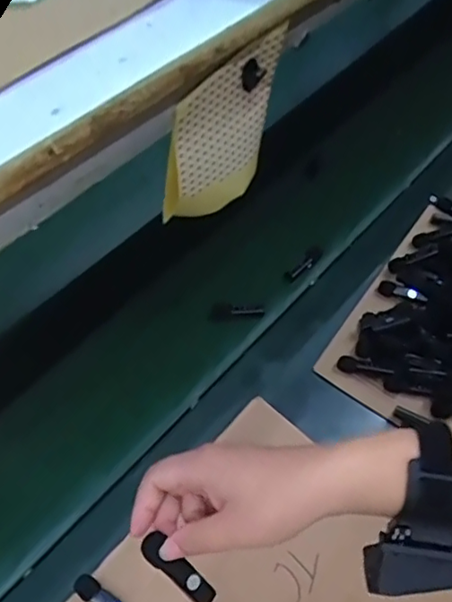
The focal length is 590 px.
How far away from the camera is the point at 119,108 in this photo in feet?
0.918

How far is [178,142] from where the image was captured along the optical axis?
1.141ft

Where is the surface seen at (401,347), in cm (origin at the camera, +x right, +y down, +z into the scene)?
(21.1, 5.6, 70.7)

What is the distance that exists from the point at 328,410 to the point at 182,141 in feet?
1.408

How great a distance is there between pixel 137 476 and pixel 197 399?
0.372 feet

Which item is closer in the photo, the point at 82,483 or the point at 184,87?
the point at 184,87

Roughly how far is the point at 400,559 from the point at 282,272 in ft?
1.630

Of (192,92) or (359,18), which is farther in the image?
(359,18)

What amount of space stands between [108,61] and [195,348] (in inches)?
20.21

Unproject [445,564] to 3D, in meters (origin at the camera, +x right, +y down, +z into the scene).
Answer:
(0.129, 0.156, 0.342)

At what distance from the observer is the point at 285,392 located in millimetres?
694

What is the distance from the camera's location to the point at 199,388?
701mm

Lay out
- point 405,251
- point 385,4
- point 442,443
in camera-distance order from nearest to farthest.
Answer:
point 442,443
point 405,251
point 385,4

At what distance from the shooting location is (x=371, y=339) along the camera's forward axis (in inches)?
27.99

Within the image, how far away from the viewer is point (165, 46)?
0.310 meters

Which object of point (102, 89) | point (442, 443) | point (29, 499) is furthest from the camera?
point (29, 499)

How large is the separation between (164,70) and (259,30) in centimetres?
7.3

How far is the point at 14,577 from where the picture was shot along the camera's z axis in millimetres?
579

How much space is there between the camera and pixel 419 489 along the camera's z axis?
1.103 ft

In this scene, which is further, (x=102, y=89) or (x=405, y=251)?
(x=405, y=251)

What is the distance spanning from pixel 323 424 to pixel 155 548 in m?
0.340

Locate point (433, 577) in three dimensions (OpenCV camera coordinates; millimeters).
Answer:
(122, 163, 341)

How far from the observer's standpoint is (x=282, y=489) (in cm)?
35.0
